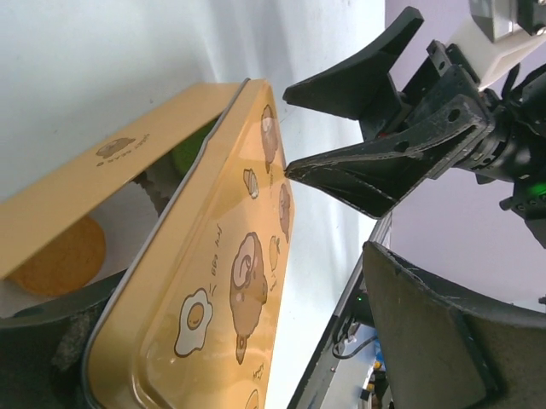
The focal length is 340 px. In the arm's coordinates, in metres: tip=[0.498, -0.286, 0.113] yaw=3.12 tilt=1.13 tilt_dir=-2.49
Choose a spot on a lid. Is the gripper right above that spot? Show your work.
Lid: at (229, 273)
Going straight down, the gripper lands at: (141, 213)
Offset right in the image ~ -0.026 m, ignoring height (the point only appears right of the landing spot because of the viewpoint)
Offset up in the image ~ -0.004 m
Image right, in the arm's axes = (cos(yaw), sin(yaw)) = (cos(3.12), sin(3.12)) = (-1.000, 0.022)
Image up, in the arm's axes = (-sin(yaw), cos(yaw)) = (-0.022, -1.000)
Move = offset right * image right + offset up * image up = -0.026 * (-1.000, 0.022) + (-0.004) * (-0.022, -1.000) = (0.026, 0.003) m
Target = tip + move = (0.498, -0.286) + (0.026, 0.003) = (0.524, -0.283) m
Length of the move = sqrt(0.026**2 + 0.003**2) = 0.026 m
Lined up (within 0.02 m)? 0.026 >= 0.02, so no
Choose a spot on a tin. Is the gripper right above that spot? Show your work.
Tin: at (94, 183)
Going straight down, the gripper lands at: (141, 213)
Offset right in the image ~ -0.043 m
Offset up in the image ~ 0.030 m
Image right, in the arm's axes = (cos(yaw), sin(yaw)) = (cos(3.12), sin(3.12)) = (-1.000, 0.022)
Image up, in the arm's axes = (-sin(yaw), cos(yaw)) = (-0.022, -1.000)
Move = offset right * image right + offset up * image up = -0.043 * (-1.000, 0.022) + 0.030 * (-0.022, -1.000) = (0.042, -0.031) m
Target = tip + move = (0.498, -0.286) + (0.042, -0.031) = (0.540, -0.317) m
Length of the move = sqrt(0.042**2 + (-0.031)**2) = 0.052 m
Lined up (within 0.02 m)? 0.052 >= 0.02, so no
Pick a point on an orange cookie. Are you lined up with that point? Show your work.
Orange cookie: at (60, 256)
Going straight down, the gripper lands at: (141, 213)
Offset right in the image ~ -0.049 m
Offset up in the image ~ -0.007 m
Image right, in the arm's axes = (cos(yaw), sin(yaw)) = (cos(3.12), sin(3.12)) = (-1.000, 0.022)
Image up, in the arm's axes = (-sin(yaw), cos(yaw)) = (-0.022, -1.000)
Move = offset right * image right + offset up * image up = -0.049 * (-1.000, 0.022) + (-0.007) * (-0.022, -1.000) = (0.049, 0.006) m
Target = tip + move = (0.498, -0.286) + (0.049, 0.006) = (0.547, -0.280) m
Length of the move = sqrt(0.049**2 + 0.006**2) = 0.049 m
Lined up (within 0.02 m)? 0.049 >= 0.02, so no
